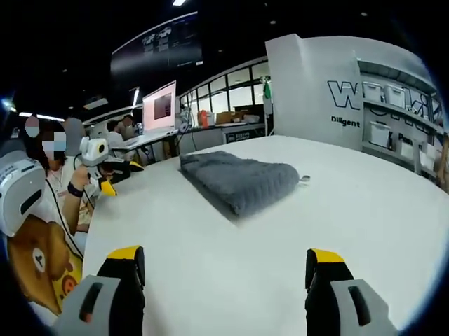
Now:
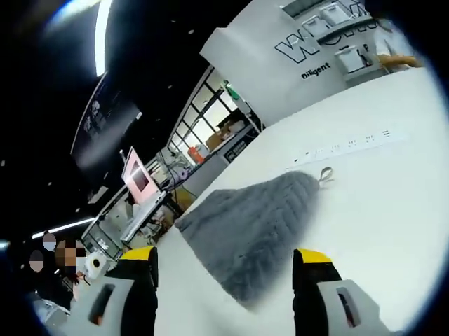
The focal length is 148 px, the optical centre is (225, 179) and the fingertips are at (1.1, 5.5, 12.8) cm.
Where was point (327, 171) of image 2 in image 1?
[306, 178]
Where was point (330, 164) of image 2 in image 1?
[310, 176]
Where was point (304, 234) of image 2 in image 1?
[275, 202]
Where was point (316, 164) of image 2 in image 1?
[301, 171]
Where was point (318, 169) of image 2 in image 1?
[302, 174]
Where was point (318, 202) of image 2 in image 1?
[293, 189]
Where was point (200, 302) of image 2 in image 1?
[186, 212]
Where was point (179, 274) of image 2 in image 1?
[169, 190]
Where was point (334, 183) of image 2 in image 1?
[307, 187]
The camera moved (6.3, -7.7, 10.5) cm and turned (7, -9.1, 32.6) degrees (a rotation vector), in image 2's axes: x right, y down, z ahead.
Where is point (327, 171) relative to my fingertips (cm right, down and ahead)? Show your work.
In image 1: (306, 178)
Lens distortion: too large to triangulate
Depth by eye: about 22.0 cm
Right of the camera: about 18.2 cm
Down from the camera: about -1.5 cm
Offset = (right, down, depth) - fingertips = (18.2, -1.5, 22.0) - (1.1, 5.5, 12.8) = (17.1, -7.0, 9.2) cm
Would closing now pinch that exact spot? no
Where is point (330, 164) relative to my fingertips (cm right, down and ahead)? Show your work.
In image 1: (310, 176)
Lens distortion: too large to triangulate
Depth by eye: about 22.4 cm
Right of the camera: about 19.3 cm
Down from the camera: about -2.7 cm
Offset = (right, down, depth) - fingertips = (19.3, -2.7, 22.4) - (1.1, 5.5, 12.8) = (18.2, -8.2, 9.6) cm
Would closing now pinch that exact spot? no
